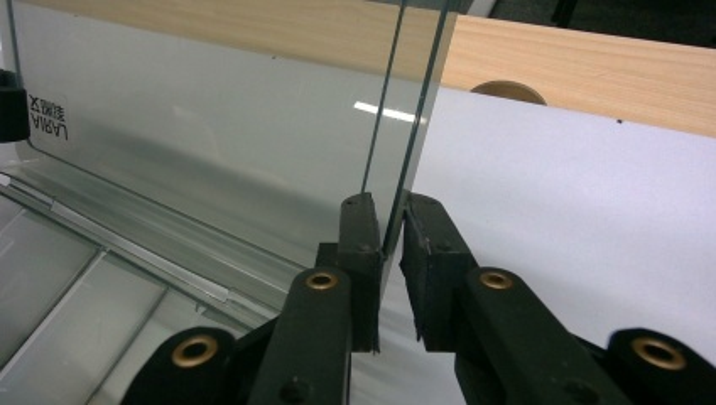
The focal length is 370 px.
**Question:** I need the depth offset of the surface at (558, 36) relative to the surface at (428, 129), please. Report lengths in m.
**Answer:** 0.057 m

**Question:** Checking: how far is the surface at (647, 159) from my camera right now in m?
**Answer:** 0.165 m

**Question:** Estimate depth: the surface at (632, 286). Report lengths in m.
**Answer:** 0.141 m

**Question:** Range to the surface at (590, 167) in m?
**Answer:** 0.167 m

**Question:** What is the true 3D distance from the surface at (647, 159) to the surface at (428, 129) in m?
**Answer:** 0.100 m

**Question:** Looking at this photo, what's the depth of the surface at (416, 228) in m?
**Answer:** 0.087 m

**Question:** I want to know how far the surface at (679, 326) is from the camera. Report lengths in m.
**Answer:** 0.132 m

